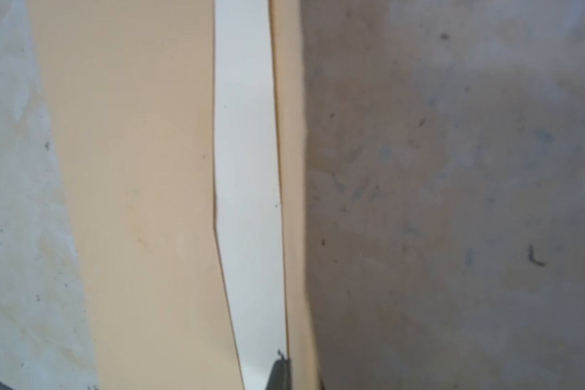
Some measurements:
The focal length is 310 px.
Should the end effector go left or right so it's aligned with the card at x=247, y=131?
left
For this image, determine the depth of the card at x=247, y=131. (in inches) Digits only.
3.7
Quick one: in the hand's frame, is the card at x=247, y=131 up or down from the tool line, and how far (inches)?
up by 2.3
